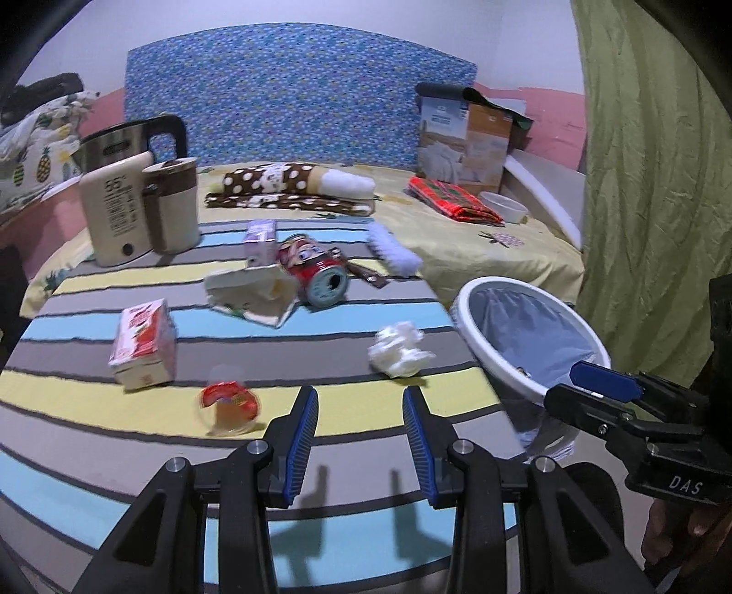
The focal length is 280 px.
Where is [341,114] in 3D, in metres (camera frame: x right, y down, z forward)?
(-0.109, -1.054, 1.158)

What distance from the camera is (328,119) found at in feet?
3.803

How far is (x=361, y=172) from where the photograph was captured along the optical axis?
4.105ft

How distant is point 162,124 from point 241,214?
39.5 cm

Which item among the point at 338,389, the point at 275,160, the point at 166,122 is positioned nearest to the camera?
the point at 338,389

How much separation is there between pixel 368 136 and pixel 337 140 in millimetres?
167

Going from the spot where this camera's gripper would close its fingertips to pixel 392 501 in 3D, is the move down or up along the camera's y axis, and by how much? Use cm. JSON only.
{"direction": "down", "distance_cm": 7.8}

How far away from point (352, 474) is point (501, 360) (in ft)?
0.585

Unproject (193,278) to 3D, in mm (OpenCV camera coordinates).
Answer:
(-211, -51, 301)

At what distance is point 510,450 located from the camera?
0.602ft

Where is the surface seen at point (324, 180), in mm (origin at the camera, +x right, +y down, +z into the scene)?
(-108, -391, 716)

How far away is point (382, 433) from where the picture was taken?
18.9cm

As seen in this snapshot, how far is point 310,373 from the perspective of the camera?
0.730 feet

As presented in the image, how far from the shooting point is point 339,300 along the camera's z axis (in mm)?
305

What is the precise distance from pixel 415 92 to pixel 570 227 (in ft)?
3.479

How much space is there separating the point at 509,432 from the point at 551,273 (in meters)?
0.799

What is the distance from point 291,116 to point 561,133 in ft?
4.319

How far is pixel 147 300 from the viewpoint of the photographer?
25.9 cm

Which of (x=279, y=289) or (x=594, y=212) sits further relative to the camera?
(x=594, y=212)

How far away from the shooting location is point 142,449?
0.451ft

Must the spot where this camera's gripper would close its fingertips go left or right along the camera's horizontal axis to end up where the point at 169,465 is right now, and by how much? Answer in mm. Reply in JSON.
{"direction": "left", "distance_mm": 58}

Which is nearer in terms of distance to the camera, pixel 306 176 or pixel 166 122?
pixel 166 122

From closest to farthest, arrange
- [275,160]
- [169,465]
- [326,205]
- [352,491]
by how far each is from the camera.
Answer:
[169,465] → [352,491] → [326,205] → [275,160]

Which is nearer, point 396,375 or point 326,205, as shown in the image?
point 396,375

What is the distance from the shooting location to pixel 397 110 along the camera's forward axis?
1.200 metres

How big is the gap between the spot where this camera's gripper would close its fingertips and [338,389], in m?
0.089

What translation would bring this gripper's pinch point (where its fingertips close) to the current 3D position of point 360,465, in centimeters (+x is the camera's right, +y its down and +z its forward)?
(-0.2, 6.0, 3.6)
